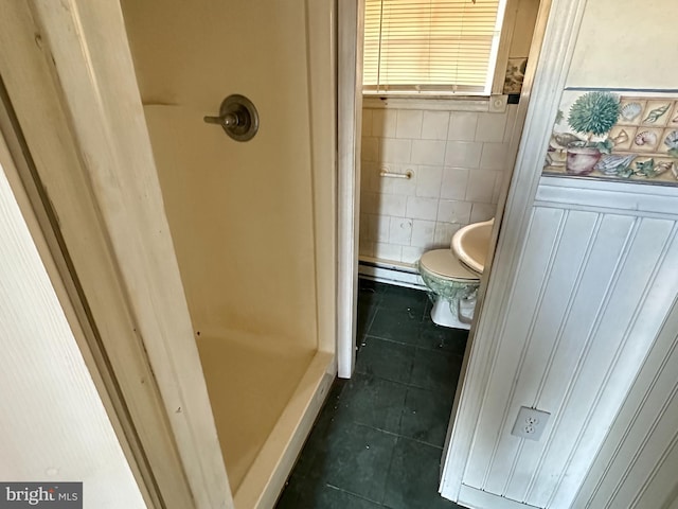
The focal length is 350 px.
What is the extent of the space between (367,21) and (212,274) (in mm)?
1510

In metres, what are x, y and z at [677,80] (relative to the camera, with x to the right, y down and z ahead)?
(0.56, -0.29, 0.58)

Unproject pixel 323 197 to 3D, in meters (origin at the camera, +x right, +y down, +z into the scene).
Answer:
(-0.06, -0.21, 1.29)

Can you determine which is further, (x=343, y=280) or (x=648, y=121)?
(x=343, y=280)

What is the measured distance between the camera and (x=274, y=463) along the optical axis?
1.13 metres

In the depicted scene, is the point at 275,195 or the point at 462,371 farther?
the point at 275,195

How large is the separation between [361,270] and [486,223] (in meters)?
0.90

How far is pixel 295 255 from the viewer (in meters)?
1.38

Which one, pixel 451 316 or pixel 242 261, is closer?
pixel 242 261

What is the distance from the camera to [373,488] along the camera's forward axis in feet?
3.97

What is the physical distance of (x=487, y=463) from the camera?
1.07 metres

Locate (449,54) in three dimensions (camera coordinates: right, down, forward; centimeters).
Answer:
(56, -100, 174)

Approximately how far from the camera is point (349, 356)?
1.61 m

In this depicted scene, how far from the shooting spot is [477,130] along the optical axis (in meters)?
1.81

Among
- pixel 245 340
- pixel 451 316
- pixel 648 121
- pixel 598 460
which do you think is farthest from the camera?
pixel 451 316

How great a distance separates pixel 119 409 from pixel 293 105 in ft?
3.39

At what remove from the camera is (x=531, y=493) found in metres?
1.07

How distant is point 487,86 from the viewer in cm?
173

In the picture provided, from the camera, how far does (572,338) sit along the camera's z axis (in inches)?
31.9

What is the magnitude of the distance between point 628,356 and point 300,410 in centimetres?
103

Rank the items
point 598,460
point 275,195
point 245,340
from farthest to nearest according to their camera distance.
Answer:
1. point 245,340
2. point 275,195
3. point 598,460

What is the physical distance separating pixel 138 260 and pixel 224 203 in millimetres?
1024

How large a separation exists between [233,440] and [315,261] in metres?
0.70
